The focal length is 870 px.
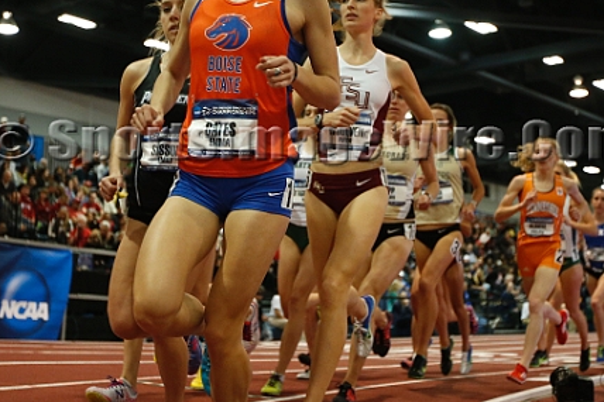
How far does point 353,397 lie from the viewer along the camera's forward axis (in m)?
5.17

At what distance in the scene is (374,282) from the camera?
5.85 m

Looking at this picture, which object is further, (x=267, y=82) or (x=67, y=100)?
(x=67, y=100)

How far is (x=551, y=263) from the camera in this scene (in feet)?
25.1

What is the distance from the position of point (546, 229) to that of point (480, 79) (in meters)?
14.0

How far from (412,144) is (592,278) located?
5.33 metres

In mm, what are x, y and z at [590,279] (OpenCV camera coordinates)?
(3454, 943, 10456)

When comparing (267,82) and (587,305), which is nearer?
(267,82)

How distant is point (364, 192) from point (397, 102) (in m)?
1.23

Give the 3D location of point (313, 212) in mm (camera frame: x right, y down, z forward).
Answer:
(65, 60, 4710)

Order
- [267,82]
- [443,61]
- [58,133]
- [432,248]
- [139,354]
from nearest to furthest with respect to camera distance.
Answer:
[267,82]
[139,354]
[432,248]
[443,61]
[58,133]

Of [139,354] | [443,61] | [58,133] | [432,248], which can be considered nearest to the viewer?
[139,354]

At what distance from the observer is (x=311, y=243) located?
4.73m

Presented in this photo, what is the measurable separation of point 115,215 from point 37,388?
14.7 m

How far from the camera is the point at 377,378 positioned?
7.23m

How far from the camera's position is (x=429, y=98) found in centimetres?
2427

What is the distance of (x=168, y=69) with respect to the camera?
349 cm

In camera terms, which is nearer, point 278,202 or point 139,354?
point 278,202

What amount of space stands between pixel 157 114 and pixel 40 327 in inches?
383

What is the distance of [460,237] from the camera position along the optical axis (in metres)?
7.87

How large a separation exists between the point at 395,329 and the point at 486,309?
578 centimetres

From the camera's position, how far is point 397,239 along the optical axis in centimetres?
603

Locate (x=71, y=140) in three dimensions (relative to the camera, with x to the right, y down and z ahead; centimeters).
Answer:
(-666, -176, 2514)
